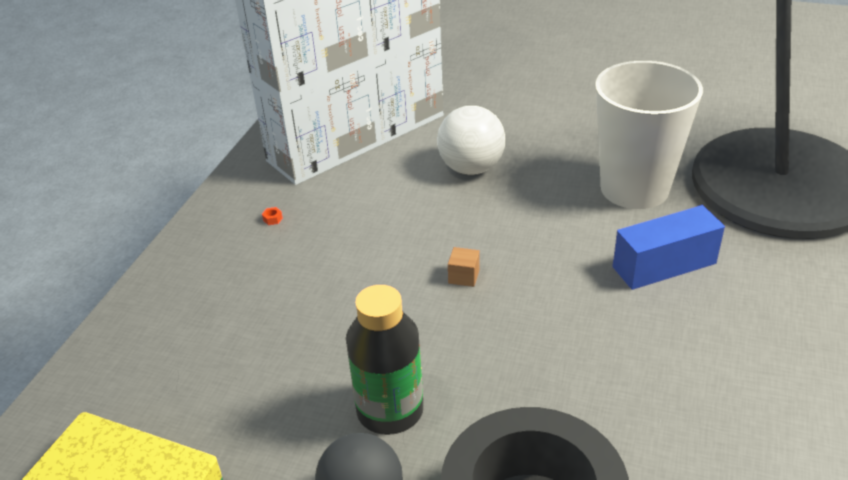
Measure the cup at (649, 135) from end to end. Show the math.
True size ≈ 13.4 cm
Edge pixels: (649, 61), (649, 207)
Size in pixels = 207 − 61 = 146 px
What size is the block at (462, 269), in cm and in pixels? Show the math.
True size ≈ 3.0 cm
Edge pixels: (461, 284), (465, 248)
Size in pixels = √((465 − 461)² + (284 − 248)²) = 36 px
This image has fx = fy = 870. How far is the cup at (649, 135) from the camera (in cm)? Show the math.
Depth = focal length × true size / size in pixels = 870 × 13.4 / 146 = 79.8 cm
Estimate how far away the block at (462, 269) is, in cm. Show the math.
Depth = focal length × true size / size in pixels = 870 × 3.0 / 36 = 72.5 cm
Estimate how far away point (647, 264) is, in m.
0.71
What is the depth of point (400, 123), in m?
0.91
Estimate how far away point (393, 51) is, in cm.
85.9
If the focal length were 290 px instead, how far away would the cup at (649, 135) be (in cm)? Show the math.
Depth = focal length × true size / size in pixels = 290 × 13.4 / 146 = 26.6 cm
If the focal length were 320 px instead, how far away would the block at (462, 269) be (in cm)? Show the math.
Depth = focal length × true size / size in pixels = 320 × 3.0 / 36 = 26.7 cm
